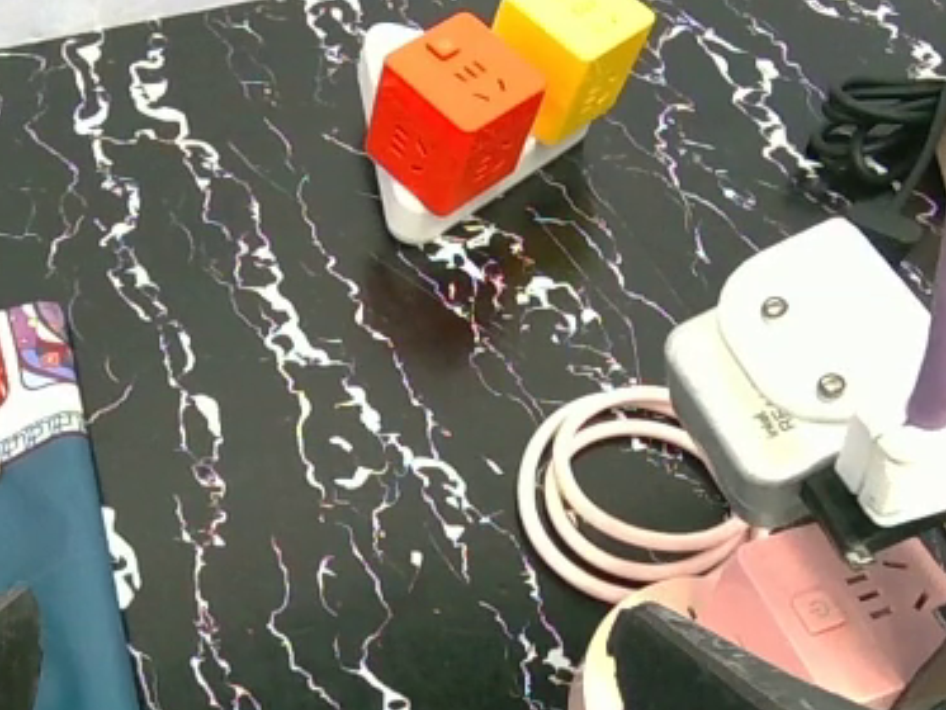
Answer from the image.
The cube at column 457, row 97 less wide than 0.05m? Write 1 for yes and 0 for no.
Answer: 0
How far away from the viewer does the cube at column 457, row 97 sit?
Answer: ~45.1cm
